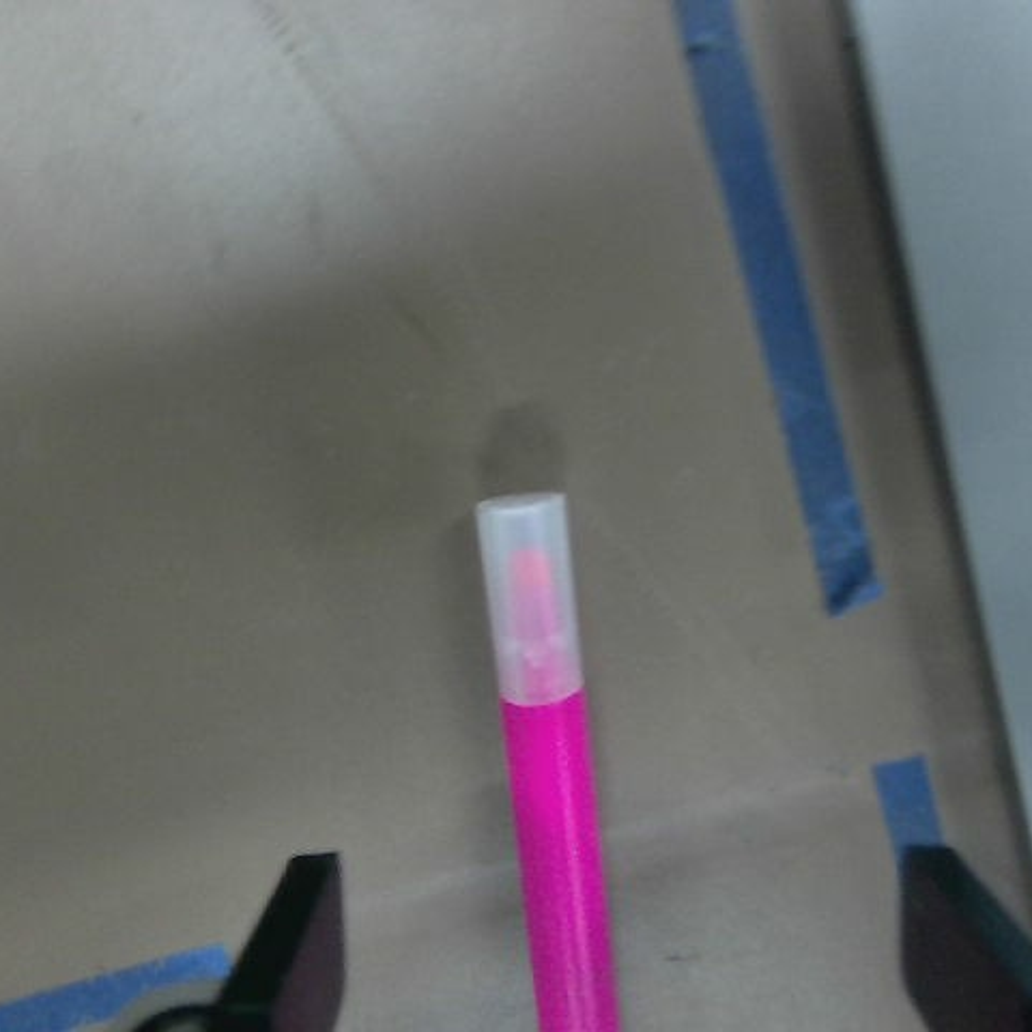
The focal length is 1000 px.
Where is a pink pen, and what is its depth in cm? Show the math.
Location: (555, 815)
Edges: (508, 769), (591, 760)
Size in the image = sqrt((591 - 508)^2 + (769 - 760)^2) = 83 px
Real size ≈ 1.5 cm
Distance = focal length * real size / size in the image = 1000 * 1.5 / 83 = 18.1 cm
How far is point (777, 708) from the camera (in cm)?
18.9
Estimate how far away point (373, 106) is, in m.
0.172
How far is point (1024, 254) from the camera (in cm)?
16.4
